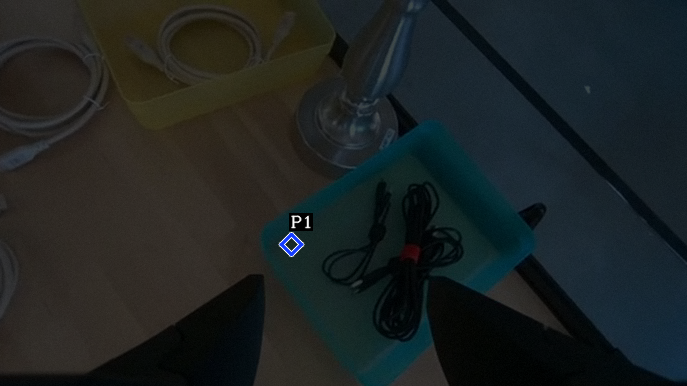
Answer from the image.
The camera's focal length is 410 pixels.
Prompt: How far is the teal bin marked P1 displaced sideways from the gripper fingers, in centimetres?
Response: Just about 3.6 centimetres left.

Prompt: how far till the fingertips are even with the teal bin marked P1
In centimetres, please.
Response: 32.5 centimetres in the pointing direction.

